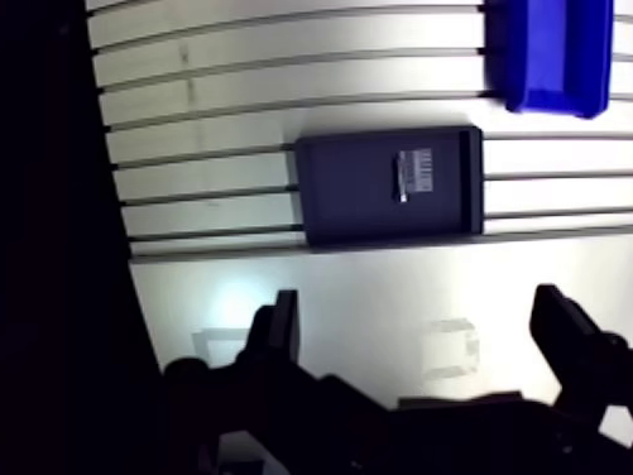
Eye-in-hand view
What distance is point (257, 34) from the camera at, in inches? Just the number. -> 19.9
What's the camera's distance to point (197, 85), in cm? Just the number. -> 53.2
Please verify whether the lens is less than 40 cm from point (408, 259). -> no
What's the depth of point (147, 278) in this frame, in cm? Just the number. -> 62.0
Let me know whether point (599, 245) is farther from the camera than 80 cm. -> no
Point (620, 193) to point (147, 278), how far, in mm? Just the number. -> 638
